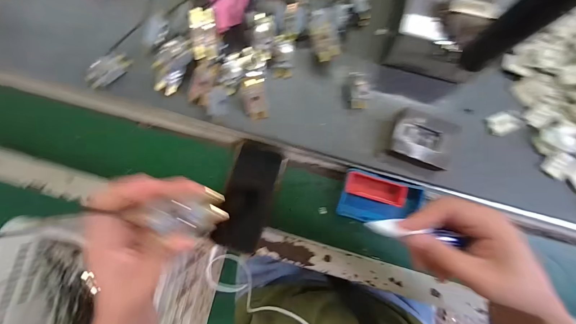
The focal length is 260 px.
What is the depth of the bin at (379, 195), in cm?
39.3
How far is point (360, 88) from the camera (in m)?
0.36
